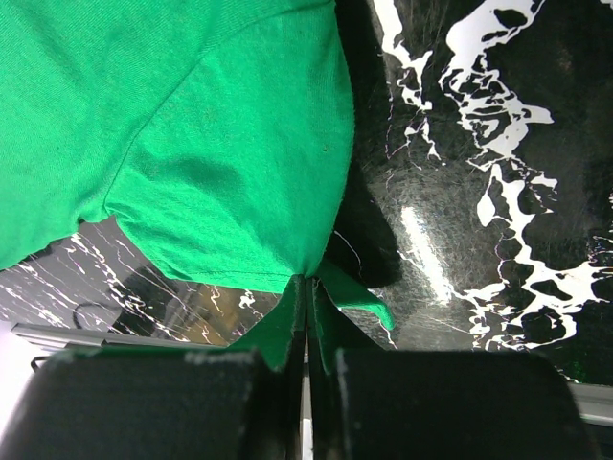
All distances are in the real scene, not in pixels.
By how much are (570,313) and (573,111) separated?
0.107 meters

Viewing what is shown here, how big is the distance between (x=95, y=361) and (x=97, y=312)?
469 mm

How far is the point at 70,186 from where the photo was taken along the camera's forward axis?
22.7cm

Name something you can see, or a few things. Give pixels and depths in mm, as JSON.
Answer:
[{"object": "green cloth", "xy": [192, 125], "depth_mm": 162}]

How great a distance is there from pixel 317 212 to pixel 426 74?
68 millimetres

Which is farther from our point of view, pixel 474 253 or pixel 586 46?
pixel 474 253

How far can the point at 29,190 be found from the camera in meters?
0.248

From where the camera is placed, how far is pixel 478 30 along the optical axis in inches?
4.03

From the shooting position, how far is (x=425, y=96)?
4.76 inches

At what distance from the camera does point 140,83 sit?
155mm

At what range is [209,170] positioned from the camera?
0.177 meters

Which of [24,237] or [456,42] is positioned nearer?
[456,42]

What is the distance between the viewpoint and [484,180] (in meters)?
0.137

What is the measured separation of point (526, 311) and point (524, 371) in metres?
0.176

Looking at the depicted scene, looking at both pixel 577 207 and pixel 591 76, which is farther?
pixel 577 207

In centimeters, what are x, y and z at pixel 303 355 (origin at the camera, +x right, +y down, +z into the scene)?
(-0.2, 2.5, 7.9)

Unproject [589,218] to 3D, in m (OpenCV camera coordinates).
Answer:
(0.101, -0.005, 0.134)

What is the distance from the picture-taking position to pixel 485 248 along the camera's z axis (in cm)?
16.1
